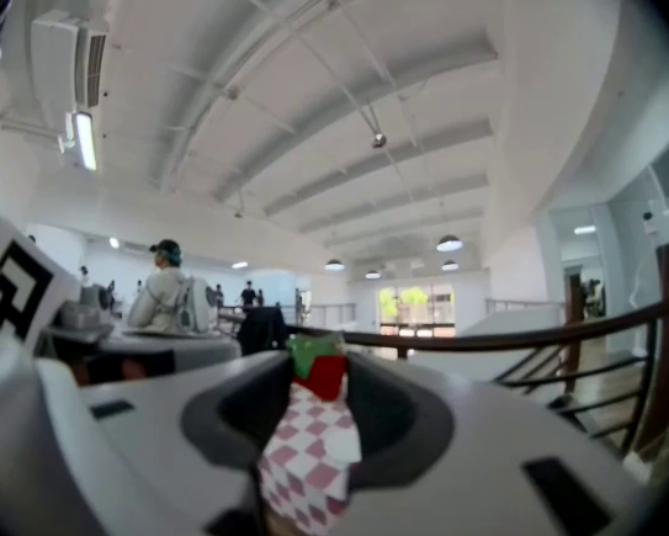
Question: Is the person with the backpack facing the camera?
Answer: No, their back is mostly turned to the camera.

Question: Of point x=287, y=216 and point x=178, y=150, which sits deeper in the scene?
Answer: Point x=287, y=216.

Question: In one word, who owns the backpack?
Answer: Unknown

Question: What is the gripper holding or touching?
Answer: A checkered cloth-like item, red and green on top

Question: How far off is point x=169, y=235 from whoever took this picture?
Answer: Approx. 324 centimeters.

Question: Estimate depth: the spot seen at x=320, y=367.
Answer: Approx. 10 centimeters.

